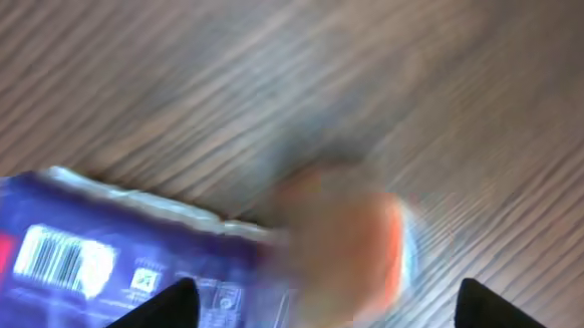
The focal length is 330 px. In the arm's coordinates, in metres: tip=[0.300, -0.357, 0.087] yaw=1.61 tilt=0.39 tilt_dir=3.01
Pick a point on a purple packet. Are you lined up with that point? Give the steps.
Purple packet: pixel (90, 276)
Going straight down, the gripper lands at: (309, 228)
Error right in the image: about -0.086 m
Error up in the image: about -0.007 m
Image right, in the arm's axes = (cos(yaw), sin(yaw)) = (cos(1.61), sin(1.61)) = (-0.039, 0.999)
Image up, in the arm's axes = (-sin(yaw), cos(yaw)) = (-0.999, -0.039)
Move = error right * image right + error up * image up = -0.086 * (-0.039, 0.999) + (-0.007) * (-0.999, -0.039) = (0.010, -0.086) m
New position = tip + move = (0.300, -0.357) + (0.010, -0.086) = (0.310, -0.443) m
Distance to move = sqrt(0.010^2 + (-0.086)^2) = 0.087 m
Lined up (within 0.02 m)? 0.087 >= 0.02, so no
